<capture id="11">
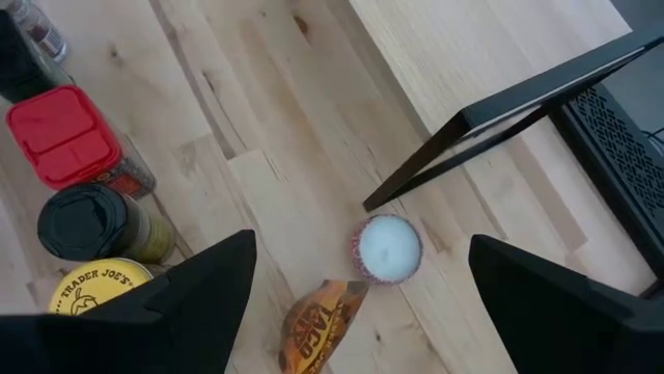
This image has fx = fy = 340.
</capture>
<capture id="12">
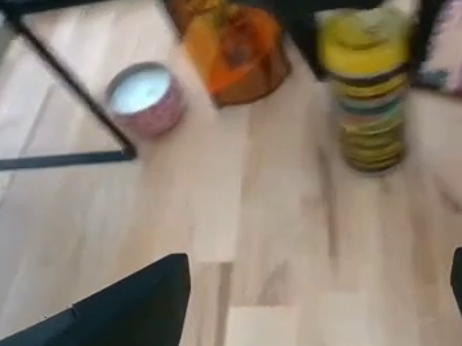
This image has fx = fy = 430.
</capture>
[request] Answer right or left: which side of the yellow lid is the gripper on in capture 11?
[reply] right
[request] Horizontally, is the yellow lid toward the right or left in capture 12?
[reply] right
